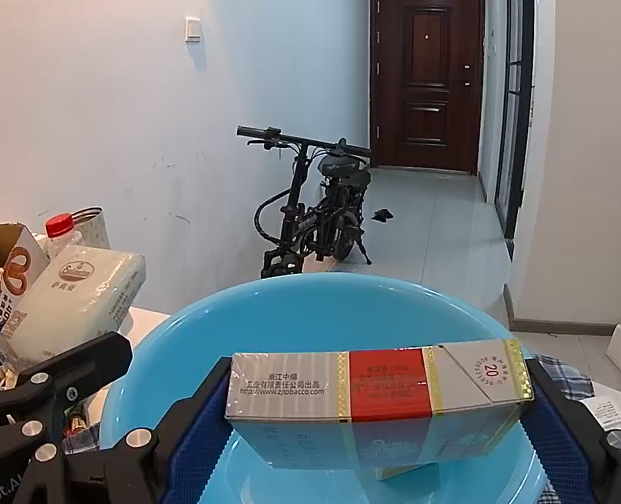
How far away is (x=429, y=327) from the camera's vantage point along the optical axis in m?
0.309

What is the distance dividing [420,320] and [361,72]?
3455 mm

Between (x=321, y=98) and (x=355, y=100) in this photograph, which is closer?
(x=321, y=98)

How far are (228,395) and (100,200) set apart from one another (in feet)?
3.324

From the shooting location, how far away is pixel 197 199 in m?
1.345

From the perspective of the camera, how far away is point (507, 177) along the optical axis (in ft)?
7.536

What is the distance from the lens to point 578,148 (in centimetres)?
102.7

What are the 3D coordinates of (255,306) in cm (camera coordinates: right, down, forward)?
(-5.3, 5.1, 34.7)

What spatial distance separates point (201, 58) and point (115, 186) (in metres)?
0.593

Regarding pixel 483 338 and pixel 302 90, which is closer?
pixel 483 338

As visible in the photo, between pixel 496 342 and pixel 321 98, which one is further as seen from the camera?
pixel 321 98

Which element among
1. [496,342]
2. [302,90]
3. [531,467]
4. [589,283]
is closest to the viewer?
[496,342]

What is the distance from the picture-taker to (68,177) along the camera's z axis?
797mm

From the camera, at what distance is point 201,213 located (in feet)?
4.529

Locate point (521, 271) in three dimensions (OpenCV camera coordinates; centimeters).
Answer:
(88.4, 8.0, 138.1)

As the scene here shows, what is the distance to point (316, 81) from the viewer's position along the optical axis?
88.91 inches

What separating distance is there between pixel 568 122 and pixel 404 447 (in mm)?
1351

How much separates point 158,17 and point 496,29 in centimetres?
275.2

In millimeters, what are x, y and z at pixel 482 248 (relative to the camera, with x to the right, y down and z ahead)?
(1075, -22, 2156)

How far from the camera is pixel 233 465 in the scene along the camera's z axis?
0.933 feet

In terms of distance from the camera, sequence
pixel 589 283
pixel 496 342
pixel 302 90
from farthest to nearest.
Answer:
pixel 302 90, pixel 589 283, pixel 496 342

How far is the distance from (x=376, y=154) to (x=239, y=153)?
2.614 m

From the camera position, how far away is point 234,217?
5.282ft
